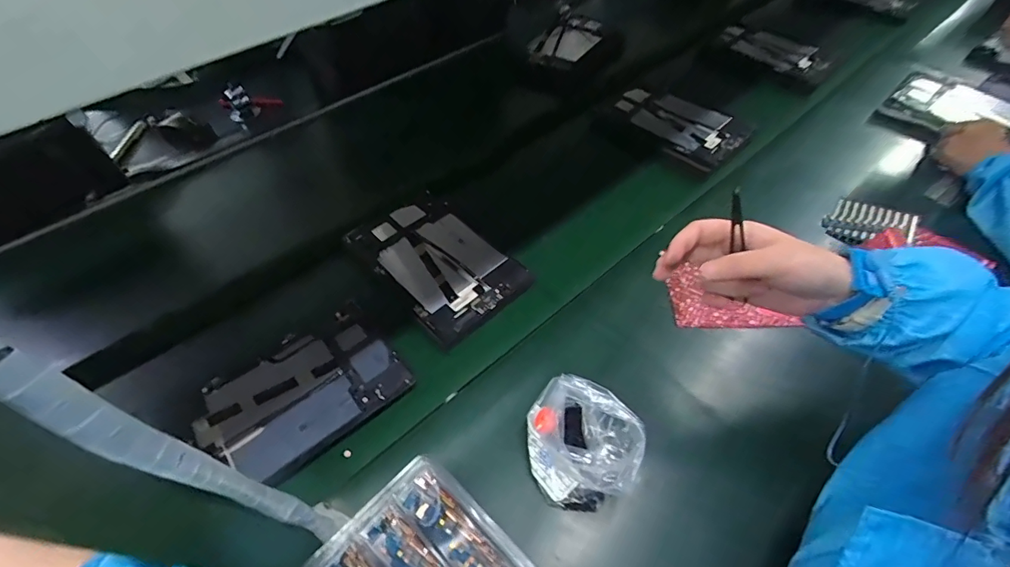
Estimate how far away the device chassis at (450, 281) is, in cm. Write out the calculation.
Edges: (391, 212), (490, 318)
True span ≈ 20.1 cm
Apparent span = sqrt((490 - 391)^2 + (318 - 212)^2) = 145 px
Focal length ≈ 450 px
Depth = focal length * true span / apparent span = 450 * 20.1 / 145 = 62.4 cm
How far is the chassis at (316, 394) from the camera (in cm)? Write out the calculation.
Edges: (210, 455), (377, 335)
True span ≈ 23.0 cm
Apparent span = sqrt((377 - 210)^2 + (455 - 335)^2) = 206 px
Depth = focal length * true span / apparent span = 450 * 23.0 / 206 = 50.2 cm
